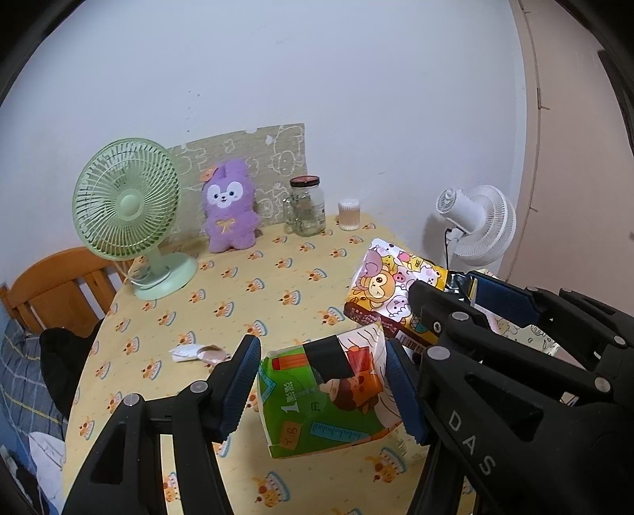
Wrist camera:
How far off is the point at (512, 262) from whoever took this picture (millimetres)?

1004 mm

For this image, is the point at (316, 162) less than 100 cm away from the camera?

Yep

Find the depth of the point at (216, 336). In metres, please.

0.347 m

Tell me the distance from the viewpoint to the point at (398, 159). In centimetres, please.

68.4 cm

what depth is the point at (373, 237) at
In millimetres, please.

586 mm

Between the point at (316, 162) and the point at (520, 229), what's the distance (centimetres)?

106.1 cm

